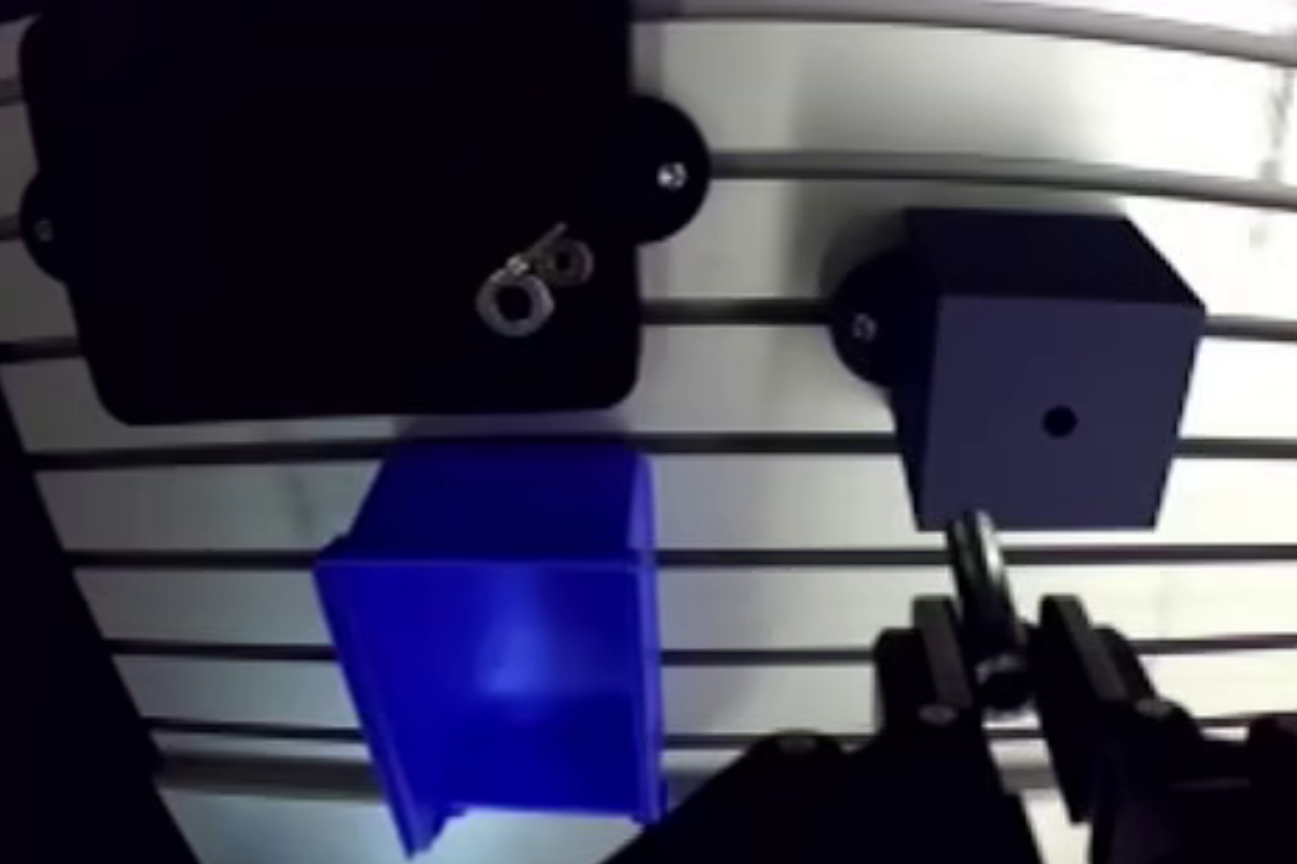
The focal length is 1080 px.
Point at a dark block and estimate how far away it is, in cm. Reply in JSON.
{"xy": [1052, 364], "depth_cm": 27.9}
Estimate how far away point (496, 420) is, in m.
0.361
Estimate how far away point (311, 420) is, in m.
0.356
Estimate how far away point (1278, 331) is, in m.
0.359
